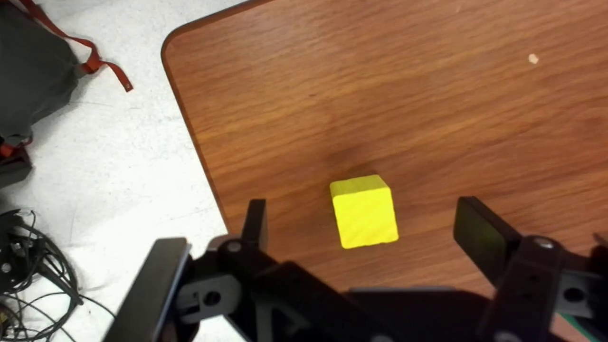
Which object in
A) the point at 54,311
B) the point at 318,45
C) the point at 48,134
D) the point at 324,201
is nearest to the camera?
the point at 318,45

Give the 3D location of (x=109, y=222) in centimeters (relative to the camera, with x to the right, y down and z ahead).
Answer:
(-54.0, 14.0, 96.7)

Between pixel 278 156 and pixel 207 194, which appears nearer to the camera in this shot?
pixel 278 156

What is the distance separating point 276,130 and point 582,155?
6.97 inches

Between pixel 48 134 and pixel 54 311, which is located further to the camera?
pixel 54 311

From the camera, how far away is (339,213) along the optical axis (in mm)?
163

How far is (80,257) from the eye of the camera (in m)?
0.992

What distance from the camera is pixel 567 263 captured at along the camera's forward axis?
0.368 ft

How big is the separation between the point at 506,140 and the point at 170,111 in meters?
0.854

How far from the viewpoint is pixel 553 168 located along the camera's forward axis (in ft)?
0.670

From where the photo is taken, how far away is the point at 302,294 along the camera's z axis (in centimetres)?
8.5

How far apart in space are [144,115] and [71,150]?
0.225 m

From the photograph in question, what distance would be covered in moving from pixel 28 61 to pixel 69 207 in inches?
15.40

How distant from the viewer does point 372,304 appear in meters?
0.086

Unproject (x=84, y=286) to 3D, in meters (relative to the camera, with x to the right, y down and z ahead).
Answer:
(-0.638, 0.332, 1.010)

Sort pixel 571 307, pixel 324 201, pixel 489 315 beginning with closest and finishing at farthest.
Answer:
pixel 489 315, pixel 571 307, pixel 324 201

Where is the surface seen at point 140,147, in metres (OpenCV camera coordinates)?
(-0.434, -0.064, 0.924)

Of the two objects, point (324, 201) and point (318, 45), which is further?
point (324, 201)

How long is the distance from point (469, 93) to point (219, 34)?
0.458ft

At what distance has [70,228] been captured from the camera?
0.975 meters

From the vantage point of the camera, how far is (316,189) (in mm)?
202

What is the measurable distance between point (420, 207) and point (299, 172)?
78 millimetres

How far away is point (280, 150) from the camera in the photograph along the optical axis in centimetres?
19.7
